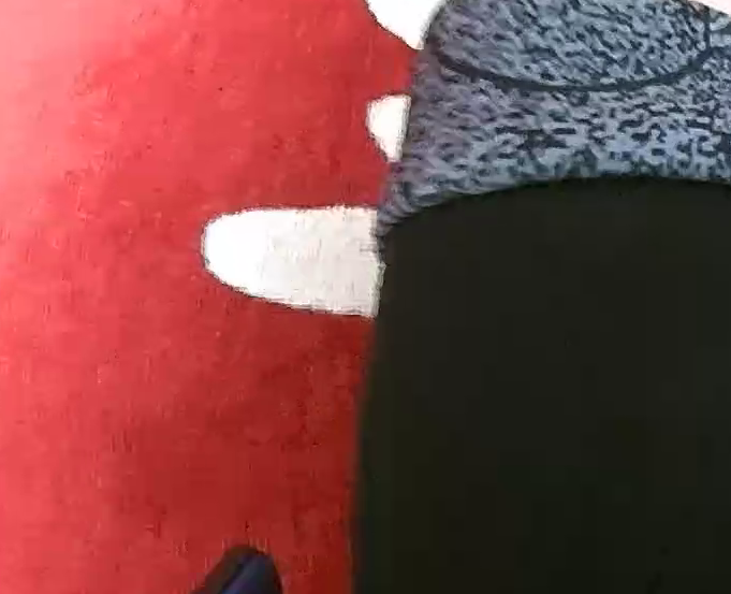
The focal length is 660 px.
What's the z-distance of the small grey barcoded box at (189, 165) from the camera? No small grey barcoded box in this image.
Can you see a red blanket? Reply YES or NO. YES.
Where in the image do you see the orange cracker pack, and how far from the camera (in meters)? No orange cracker pack in this image.
